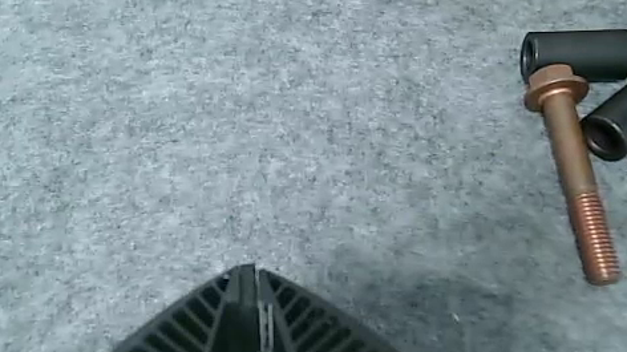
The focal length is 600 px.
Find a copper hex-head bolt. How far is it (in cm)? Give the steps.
Location: (555, 90)
Opposite edges: (551, 65), (588, 281)
Span in pixels = sqrt((588 - 551)^2 + (281 - 65)^2) = 219 px
Physical span: about 7.4 cm
Distance from the camera = focal length * physical span / span in pixels = 600 * 7.4 / 219 = 20.3 cm
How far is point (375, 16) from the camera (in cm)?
24.7
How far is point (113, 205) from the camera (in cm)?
21.0
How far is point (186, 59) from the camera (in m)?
0.242
